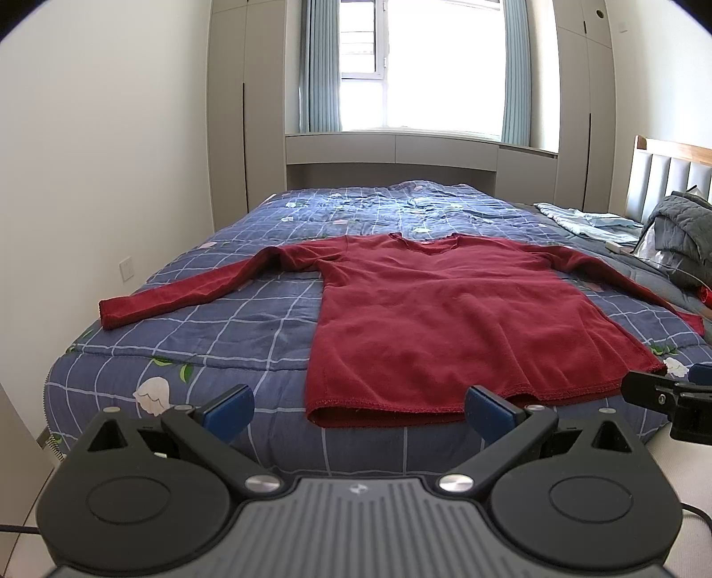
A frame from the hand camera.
From the camera, pixel (211, 148) is more distant than pixel (129, 411) by 1.59 metres.
Pixel (438, 182) appears at a camera distance of 2.04 metres.
Pixel (441, 63) has a depth from the camera of 2.04 metres.
The Euclidean distance from pixel (450, 150) to pixel (211, 148) measures 1.55 metres.
The depth at pixel (322, 110) is 2.11 metres.
The straight-line distance between pixel (129, 411) and pixel (322, 110) is 2.43 metres.
